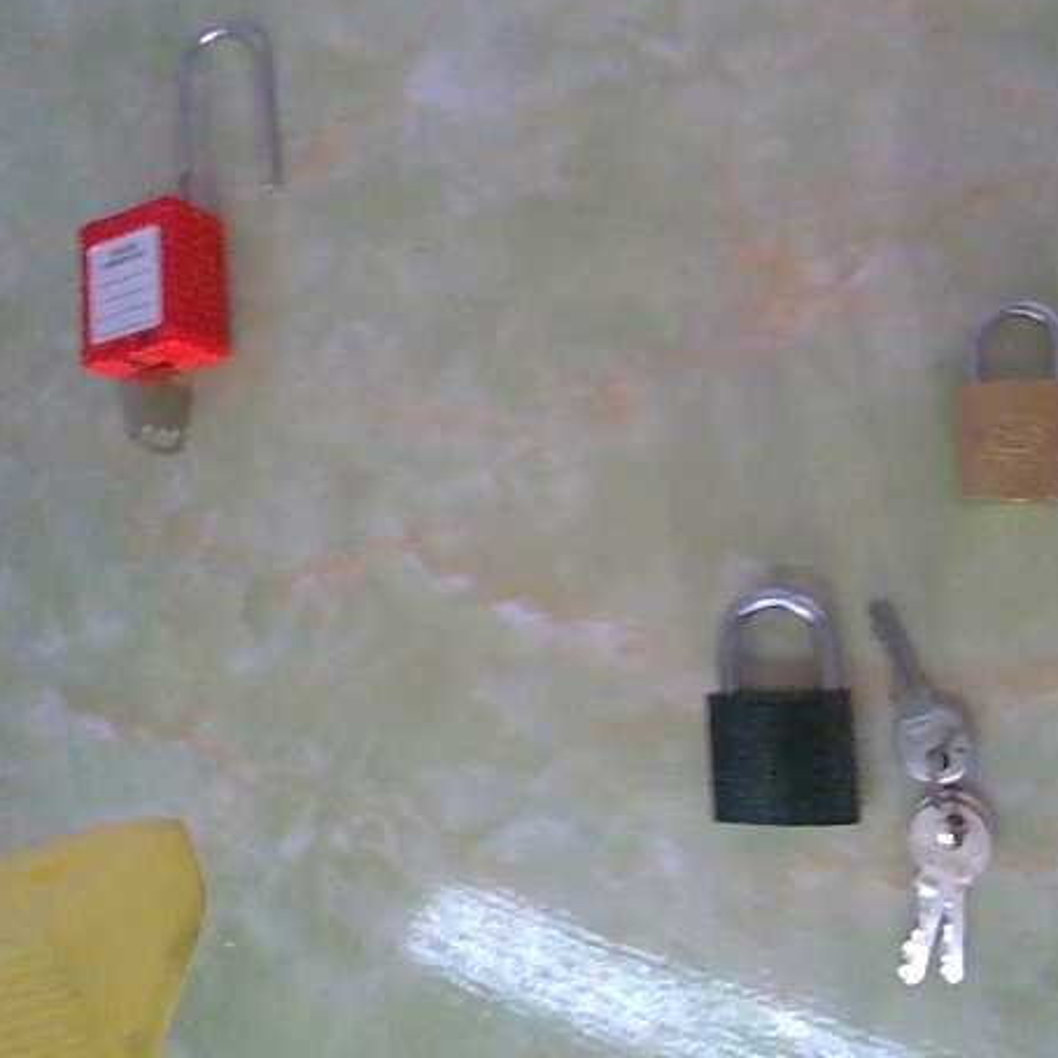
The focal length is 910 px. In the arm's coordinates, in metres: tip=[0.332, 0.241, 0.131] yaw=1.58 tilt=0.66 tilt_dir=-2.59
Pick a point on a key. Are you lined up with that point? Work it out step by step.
Key: at (930, 725)
Going straight down, the gripper lands at: (836, 725)
Gap right in the image ≈ 0.018 m
Gap up in the image ≈ -0.001 m
Image right, in the arm's axes = (cos(yaw), sin(yaw)) = (cos(1.58), sin(1.58)) = (-0.009, 1.000)
Image up, in the arm's axes = (-sin(yaw), cos(yaw)) = (-1.000, -0.009)
Move = gap right × image right + gap up × image up = 0.018 × (-0.009, 1.000) + (-0.001) × (-1.000, -0.009) = (0.001, 0.018) m
New position = tip + move = (0.332, 0.241) + (0.001, 0.018) = (0.333, 0.259) m
Length of the move = √(0.001² + 0.018²) = 0.018 m
Lined up (within 0.02 m)? 0.018 < 0.02, so yes
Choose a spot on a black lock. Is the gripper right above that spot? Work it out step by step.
Black lock: at (779, 742)
Going straight down, the gripper lands at: (836, 725)
Gap right in the image ≈ -0.012 m
Gap up in the image ≈ -0.004 m
Image right, in the arm's axes = (cos(yaw), sin(yaw)) = (cos(1.58), sin(1.58)) = (-0.009, 1.000)
Image up, in the arm's axes = (-sin(yaw), cos(yaw)) = (-1.000, -0.009)
Move = gap right × image right + gap up × image up = -0.012 × (-0.009, 1.000) + (-0.004) × (-1.000, -0.009) = (0.004, -0.012) m
New position = tip + move = (0.332, 0.241) + (0.004, -0.012) = (0.336, 0.229) m
Length of the move = √(0.004² + (-0.012)²) = 0.013 m
Lined up (within 0.02 m)? 0.013 < 0.02, so yes
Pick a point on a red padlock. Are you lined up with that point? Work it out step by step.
Red padlock: at (152, 290)
Going straight down, the gripper lands at: (836, 725)
Gap right in the image ≈ -0.183 m
Gap up in the image ≈ 0.119 m
Image right, in the arm's axes = (cos(yaw), sin(yaw)) = (cos(1.58), sin(1.58)) = (-0.009, 1.000)
Image up, in the arm's axes = (-sin(yaw), cos(yaw)) = (-1.000, -0.009)
Move = gap right × image right + gap up × image up = -0.183 × (-0.009, 1.000) + 0.119 × (-1.000, -0.009) = (-0.117, -0.184) m
New position = tip + move = (0.332, 0.241) + (-0.117, -0.184) = (0.215, 0.057) m
Length of the move = √((-0.117)² + (-0.184)²) = 0.218 m
Lined up (within 0.02 m)? 0.218 ≥ 0.02, so no
